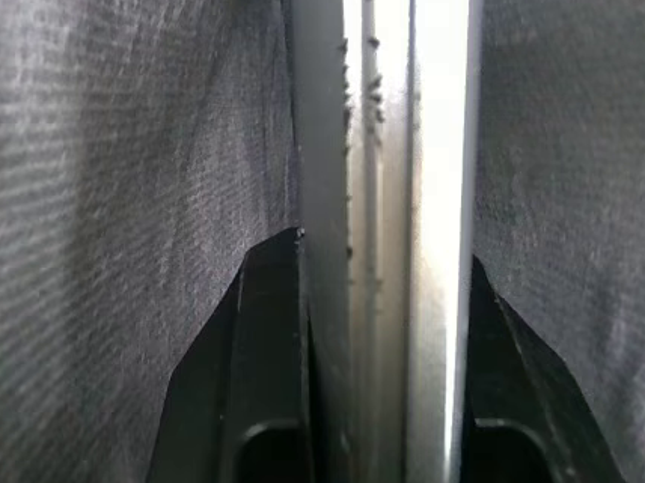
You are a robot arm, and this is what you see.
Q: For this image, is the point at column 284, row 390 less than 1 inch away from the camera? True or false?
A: False
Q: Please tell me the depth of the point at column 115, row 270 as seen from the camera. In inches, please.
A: ~3.2 inches
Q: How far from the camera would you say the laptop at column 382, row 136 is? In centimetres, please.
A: ~5.6 centimetres
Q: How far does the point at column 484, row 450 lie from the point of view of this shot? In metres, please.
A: ~0.063 metres
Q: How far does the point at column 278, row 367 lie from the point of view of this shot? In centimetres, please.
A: ~6.5 centimetres
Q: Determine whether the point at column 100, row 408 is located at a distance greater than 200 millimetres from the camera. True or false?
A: False
